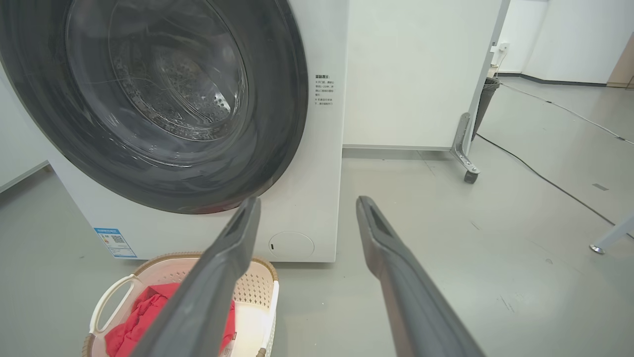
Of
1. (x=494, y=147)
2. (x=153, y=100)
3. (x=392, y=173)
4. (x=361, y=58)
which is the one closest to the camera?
(x=153, y=100)

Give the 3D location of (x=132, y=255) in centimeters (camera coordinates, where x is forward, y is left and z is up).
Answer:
(61.3, 47.4, -14.5)

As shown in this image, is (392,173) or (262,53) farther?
(392,173)

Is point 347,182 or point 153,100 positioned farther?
point 347,182

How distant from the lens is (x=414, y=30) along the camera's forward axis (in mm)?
828

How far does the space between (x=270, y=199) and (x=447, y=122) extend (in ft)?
2.875

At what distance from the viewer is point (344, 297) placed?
58.5cm

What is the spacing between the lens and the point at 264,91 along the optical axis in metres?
0.383

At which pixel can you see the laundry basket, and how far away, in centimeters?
(257, 287), 52.2 centimeters

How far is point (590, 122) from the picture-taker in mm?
1547

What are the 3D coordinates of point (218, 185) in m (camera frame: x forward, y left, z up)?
(0.459, 0.187, 0.025)

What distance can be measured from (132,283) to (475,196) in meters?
1.072

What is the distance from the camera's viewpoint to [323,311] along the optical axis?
55.6 centimetres

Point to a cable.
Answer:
(558,187)

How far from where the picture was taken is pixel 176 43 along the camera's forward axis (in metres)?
0.403

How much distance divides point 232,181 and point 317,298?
1.106ft

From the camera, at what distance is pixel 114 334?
1.288ft

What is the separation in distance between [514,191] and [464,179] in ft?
0.603

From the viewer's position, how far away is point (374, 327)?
524mm
